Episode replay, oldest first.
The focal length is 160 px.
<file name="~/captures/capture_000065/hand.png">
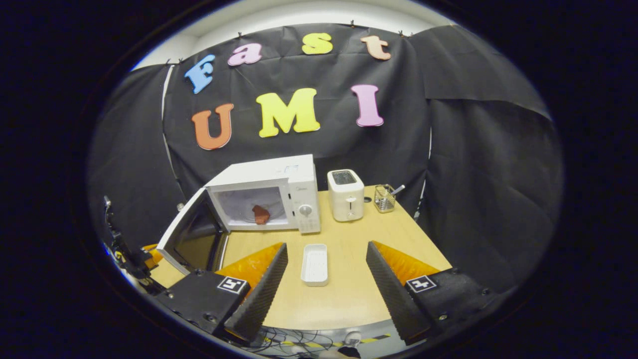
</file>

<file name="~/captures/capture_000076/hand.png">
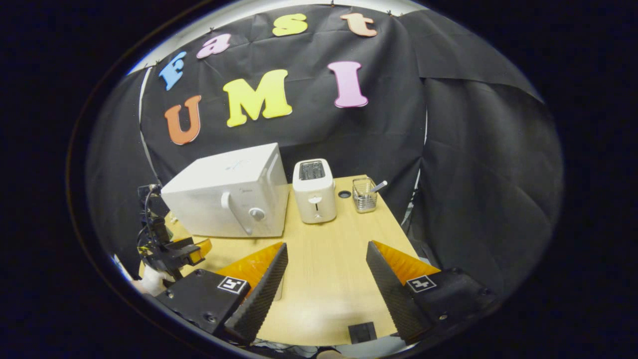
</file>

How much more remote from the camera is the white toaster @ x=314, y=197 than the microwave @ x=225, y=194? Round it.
12 centimeters
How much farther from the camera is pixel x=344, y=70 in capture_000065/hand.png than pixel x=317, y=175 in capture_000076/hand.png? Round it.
21 centimeters
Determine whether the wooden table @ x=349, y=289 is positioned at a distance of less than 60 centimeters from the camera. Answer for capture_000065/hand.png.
Yes
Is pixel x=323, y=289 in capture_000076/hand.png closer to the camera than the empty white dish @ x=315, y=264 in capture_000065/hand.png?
Yes
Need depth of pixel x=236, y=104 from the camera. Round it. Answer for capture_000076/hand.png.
65 centimeters
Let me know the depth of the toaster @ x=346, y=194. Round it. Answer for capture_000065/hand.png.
57 centimeters
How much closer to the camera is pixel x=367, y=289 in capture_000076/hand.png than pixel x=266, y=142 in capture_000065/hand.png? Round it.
58 centimeters
